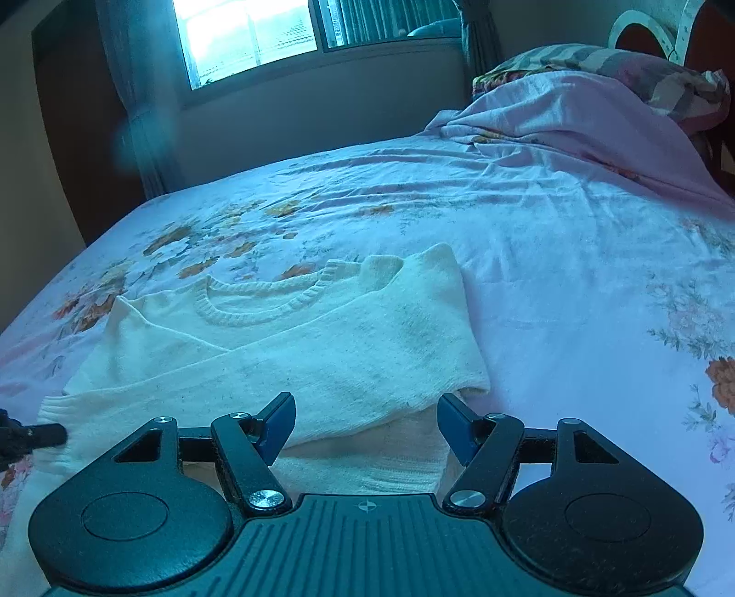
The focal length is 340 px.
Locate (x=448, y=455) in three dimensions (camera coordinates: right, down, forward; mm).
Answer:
(43, 72, 164)

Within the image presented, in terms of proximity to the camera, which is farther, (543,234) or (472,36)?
(472,36)

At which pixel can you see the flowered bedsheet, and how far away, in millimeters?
(573,256), 299 millimeters

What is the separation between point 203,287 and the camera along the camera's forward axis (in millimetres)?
371

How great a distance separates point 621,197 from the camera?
398 mm

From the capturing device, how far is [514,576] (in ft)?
0.118

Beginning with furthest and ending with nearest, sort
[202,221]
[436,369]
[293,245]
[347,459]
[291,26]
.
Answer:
[291,26]
[202,221]
[293,245]
[436,369]
[347,459]

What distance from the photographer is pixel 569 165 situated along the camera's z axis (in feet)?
1.642

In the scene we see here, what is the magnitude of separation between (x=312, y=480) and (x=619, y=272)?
32.3 cm

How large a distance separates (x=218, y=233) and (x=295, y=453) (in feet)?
1.553

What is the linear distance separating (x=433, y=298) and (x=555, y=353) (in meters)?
0.108

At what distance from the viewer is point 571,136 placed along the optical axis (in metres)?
0.498

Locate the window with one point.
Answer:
(248,36)

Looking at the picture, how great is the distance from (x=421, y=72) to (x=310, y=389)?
1.823 m

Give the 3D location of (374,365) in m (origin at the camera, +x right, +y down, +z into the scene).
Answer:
(0.006, 0.033, 0.231)

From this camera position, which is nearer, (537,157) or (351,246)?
(351,246)

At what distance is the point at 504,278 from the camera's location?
288 mm

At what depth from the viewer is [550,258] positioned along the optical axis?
0.303 metres

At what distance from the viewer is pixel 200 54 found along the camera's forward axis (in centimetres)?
144.9
